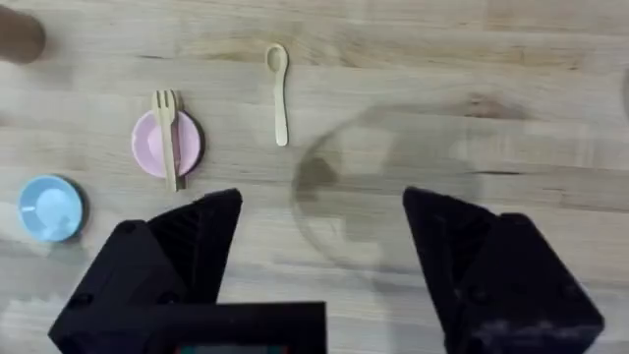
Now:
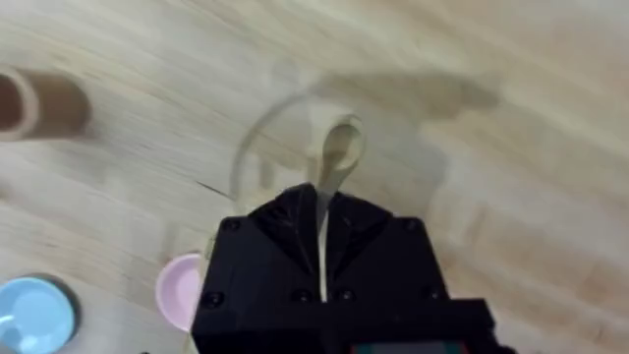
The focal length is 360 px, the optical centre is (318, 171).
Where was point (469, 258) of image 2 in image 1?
[375, 38]
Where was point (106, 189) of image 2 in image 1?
[75, 88]
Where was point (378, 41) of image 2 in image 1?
out of view
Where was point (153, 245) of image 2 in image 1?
[122, 120]
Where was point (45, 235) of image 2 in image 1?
[42, 142]
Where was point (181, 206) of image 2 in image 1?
[132, 80]
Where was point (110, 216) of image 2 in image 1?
[84, 109]
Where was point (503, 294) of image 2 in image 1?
[418, 59]
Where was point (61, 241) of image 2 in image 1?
[55, 143]
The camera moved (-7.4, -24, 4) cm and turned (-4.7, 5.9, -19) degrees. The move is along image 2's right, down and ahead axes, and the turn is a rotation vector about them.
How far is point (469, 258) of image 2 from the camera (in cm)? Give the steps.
In image 1: (375, 38)
Lens distortion: small
With the camera's turn undone = (375, 38) rotated by (4.7, -5.9, 19) degrees = (385, 27)
Shift in y = 27 - 258 = -231 px
Pixels from centre = 27 - 171 = -144 px
Depth = (focal length · move down - pixels from centre · move ahead) / shift = (360 · (-24) - (-144) · 4) / (-231) = (-8640 - (-576)) / (-231) = -8064 / (-231) = 34.9 cm
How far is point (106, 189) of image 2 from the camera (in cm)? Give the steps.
In image 1: (75, 88)
Lens distortion: small
With the camera's turn undone = (75, 88) rotated by (4.7, -5.9, 19) degrees = (59, -41)
Shift in y = -41 - 189 = -230 px
Pixels from centre = -41 - 171 = -212 px
Depth = (focal length · move down - pixels from centre · move ahead) / shift = (360 · (-24) - (-212) · 4) / (-230) = (-8640 - (-848)) / (-230) = -7792 / (-230) = 33.9 cm
